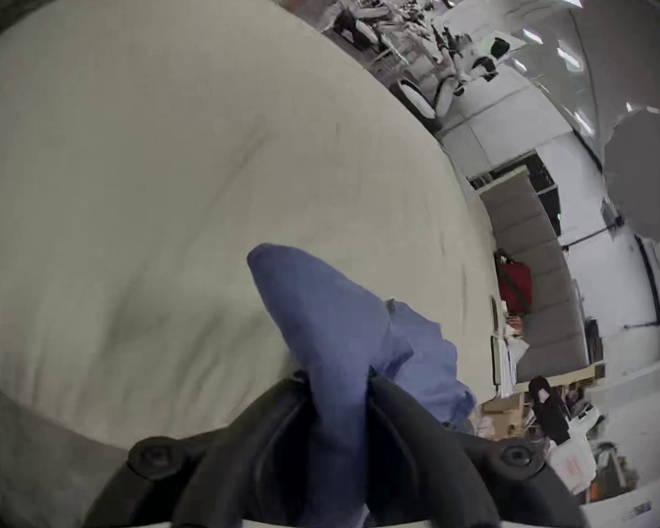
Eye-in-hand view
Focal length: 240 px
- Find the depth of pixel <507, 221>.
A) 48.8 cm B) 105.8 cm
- B)
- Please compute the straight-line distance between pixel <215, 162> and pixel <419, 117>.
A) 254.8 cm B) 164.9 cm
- A)
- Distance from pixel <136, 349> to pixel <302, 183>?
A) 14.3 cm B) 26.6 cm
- B)
